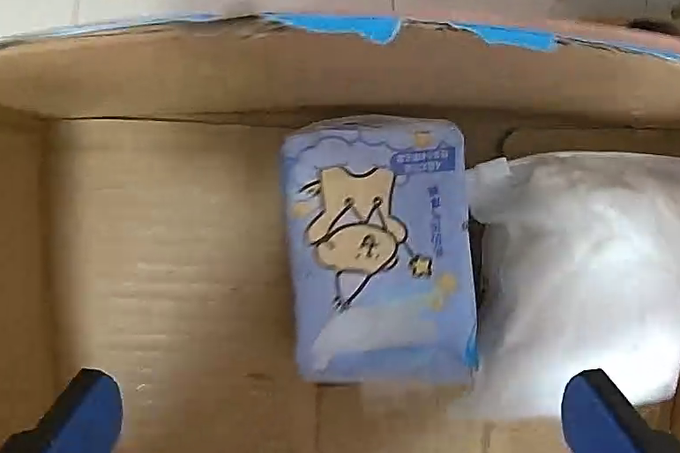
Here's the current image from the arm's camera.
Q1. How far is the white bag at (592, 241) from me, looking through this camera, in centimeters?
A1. 17.6 centimeters

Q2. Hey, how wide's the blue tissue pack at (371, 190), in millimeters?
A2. 64 millimeters

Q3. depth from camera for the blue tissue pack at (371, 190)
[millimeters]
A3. 192 millimeters

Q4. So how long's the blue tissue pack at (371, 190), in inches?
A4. 3.8 inches

